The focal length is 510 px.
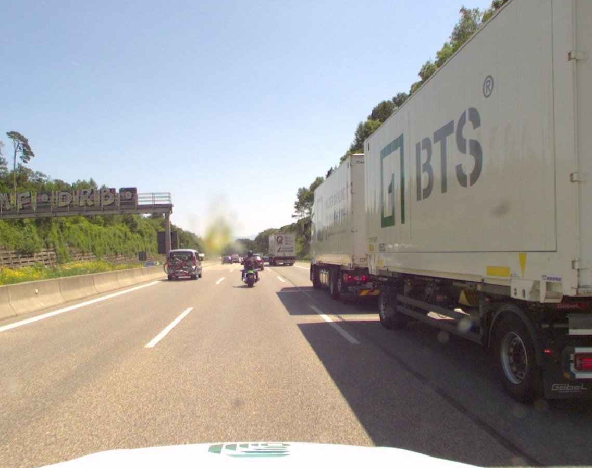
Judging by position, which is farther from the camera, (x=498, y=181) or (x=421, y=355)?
(x=421, y=355)

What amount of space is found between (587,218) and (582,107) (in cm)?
85

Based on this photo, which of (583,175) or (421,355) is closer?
(583,175)

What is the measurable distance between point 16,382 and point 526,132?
244 inches

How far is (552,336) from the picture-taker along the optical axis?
470cm

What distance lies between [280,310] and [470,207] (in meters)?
7.96

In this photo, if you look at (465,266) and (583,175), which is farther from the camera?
(465,266)

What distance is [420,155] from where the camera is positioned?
25.9 feet

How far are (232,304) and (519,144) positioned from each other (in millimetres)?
11138

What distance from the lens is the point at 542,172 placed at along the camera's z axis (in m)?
4.79

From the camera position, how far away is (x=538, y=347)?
491 cm

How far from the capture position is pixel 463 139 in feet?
21.1

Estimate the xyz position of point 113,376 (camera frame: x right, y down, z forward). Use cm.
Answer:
(-234, 178, 613)

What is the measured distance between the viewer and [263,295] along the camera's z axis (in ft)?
58.5

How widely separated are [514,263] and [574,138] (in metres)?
1.37

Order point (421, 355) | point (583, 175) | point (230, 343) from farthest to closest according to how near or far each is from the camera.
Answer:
1. point (230, 343)
2. point (421, 355)
3. point (583, 175)

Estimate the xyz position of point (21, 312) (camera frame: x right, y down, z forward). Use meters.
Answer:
(-7.20, 2.04, 12.39)

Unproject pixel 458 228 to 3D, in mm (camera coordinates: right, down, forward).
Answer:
(1983, -63, 6611)

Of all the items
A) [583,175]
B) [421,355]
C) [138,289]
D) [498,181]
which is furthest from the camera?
[138,289]

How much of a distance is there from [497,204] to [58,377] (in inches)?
216

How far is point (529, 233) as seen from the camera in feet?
16.3

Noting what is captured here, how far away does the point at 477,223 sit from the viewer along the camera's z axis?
6.05m

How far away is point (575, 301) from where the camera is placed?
4.40 metres
